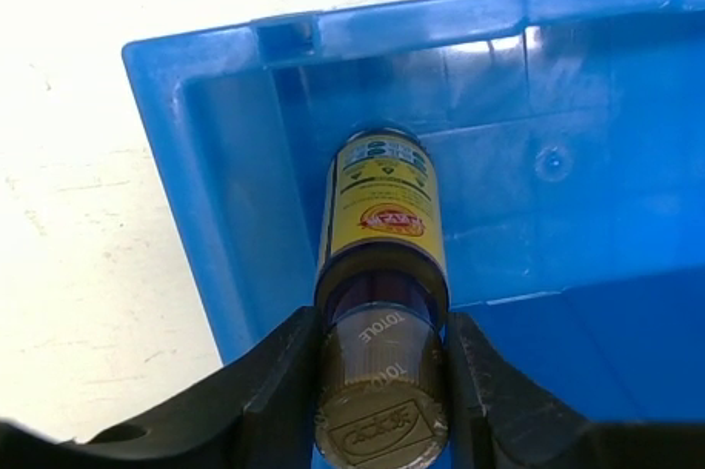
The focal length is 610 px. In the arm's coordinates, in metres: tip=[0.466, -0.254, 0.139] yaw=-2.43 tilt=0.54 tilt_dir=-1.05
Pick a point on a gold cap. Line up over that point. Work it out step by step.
Gold cap: pixel (380, 420)
Spot straight below the gripper: (383, 324)
Offset right in the picture ≈ -0.003 m
Offset up in the picture ≈ -0.002 m
Picture right, in the arm's axes = (cos(yaw), sin(yaw)) = (cos(-2.43), sin(-2.43)) = (-0.757, -0.653)
Picture up, in the arm's axes = (-sin(yaw), cos(yaw)) = (0.653, -0.757)
Move = offset right × picture right + offset up × picture up = -0.003 × (-0.757, -0.653) + (-0.002) × (0.653, -0.757) = (0.001, 0.003) m
Target = tip + move = (0.466, -0.254) + (0.001, 0.003) = (0.467, -0.251) m
Length of the move = √(0.001² + 0.003²) = 0.003 m
Lined up to begin with (within 0.02 m)? 0.003 < 0.02, so yes
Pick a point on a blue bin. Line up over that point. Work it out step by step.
Blue bin: pixel (658, 139)
Spot straight below the gripper: (383, 324)
Offset right in the picture ≈ 0.127 m
Offset up in the picture ≈ 0.025 m
Picture right, in the arm's axes = (cos(yaw), sin(yaw)) = (cos(-2.43), sin(-2.43)) = (-0.757, -0.653)
Picture up, in the arm's axes = (-sin(yaw), cos(yaw)) = (0.653, -0.757)
Move = offset right × picture right + offset up × picture up = 0.127 × (-0.757, -0.653) + 0.025 × (0.653, -0.757) = (-0.080, -0.102) m
Target = tip + move = (0.466, -0.254) + (-0.080, -0.102) = (0.386, -0.356) m
Length of the move = √((-0.080)² + (-0.102)²) = 0.130 m
Lined up to begin with (within 0.02 m)? 0.130 ≥ 0.02, so no
